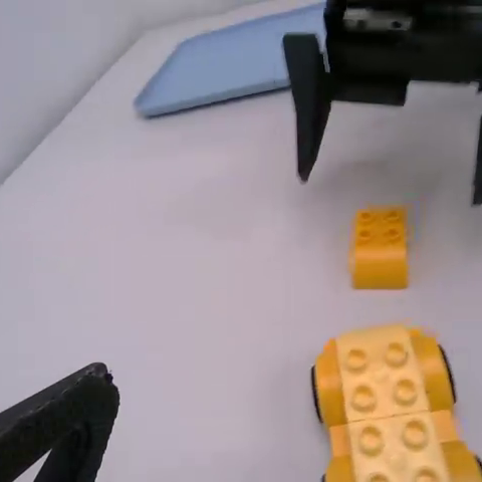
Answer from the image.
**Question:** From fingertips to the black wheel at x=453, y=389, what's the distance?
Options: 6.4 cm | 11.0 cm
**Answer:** 11.0 cm

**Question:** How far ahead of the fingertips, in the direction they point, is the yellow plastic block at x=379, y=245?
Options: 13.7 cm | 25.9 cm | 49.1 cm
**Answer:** 13.7 cm

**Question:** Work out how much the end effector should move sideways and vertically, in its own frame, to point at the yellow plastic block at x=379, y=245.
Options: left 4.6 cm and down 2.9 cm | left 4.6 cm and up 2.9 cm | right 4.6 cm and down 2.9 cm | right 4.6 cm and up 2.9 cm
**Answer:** right 4.6 cm and down 2.9 cm

